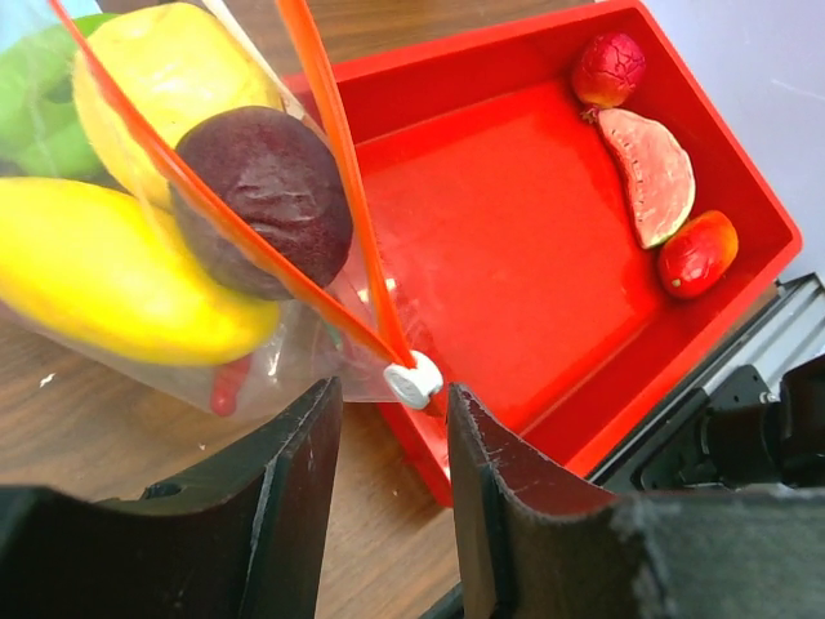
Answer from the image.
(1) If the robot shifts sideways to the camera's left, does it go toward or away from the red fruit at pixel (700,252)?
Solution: away from
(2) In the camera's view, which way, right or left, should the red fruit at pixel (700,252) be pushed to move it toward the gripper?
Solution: left
